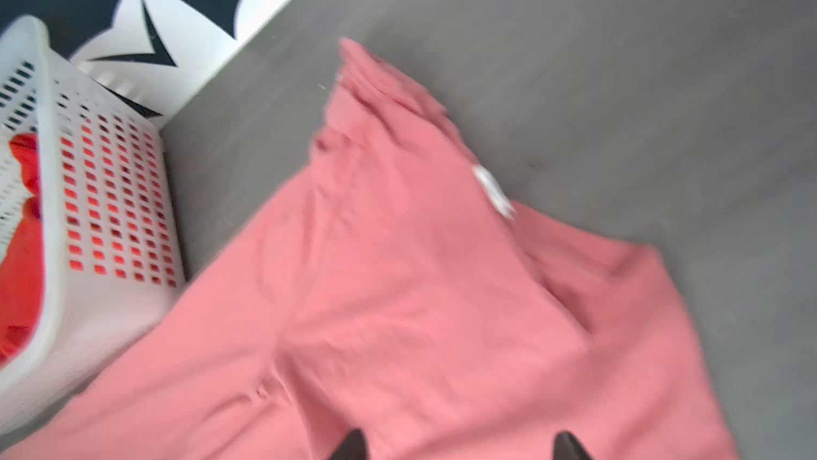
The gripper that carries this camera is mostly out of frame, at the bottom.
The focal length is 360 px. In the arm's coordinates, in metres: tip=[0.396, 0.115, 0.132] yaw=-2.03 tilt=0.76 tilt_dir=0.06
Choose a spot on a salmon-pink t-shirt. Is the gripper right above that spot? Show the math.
Salmon-pink t-shirt: pixel (412, 279)
Where the gripper would land: (548, 375)
Error right in the picture: about -0.088 m
Error up in the picture: about 0.052 m
Picture right, in the arm's axes = (cos(yaw), sin(yaw)) = (cos(-2.03), sin(-2.03)) = (-0.443, -0.896)
Picture up, in the arm's axes = (-sin(yaw), cos(yaw)) = (0.896, -0.443)
Move = error right * picture right + error up * picture up = -0.088 * (-0.443, -0.896) + 0.052 * (0.896, -0.443) = (0.086, 0.056) m
Goal = tip + move = (0.396, 0.115) + (0.086, 0.056) = (0.482, 0.171) m
Length of the move = sqrt(0.086^2 + 0.056^2) = 0.103 m
Lined up (within 0.02 m)? 0.103 >= 0.02, so no
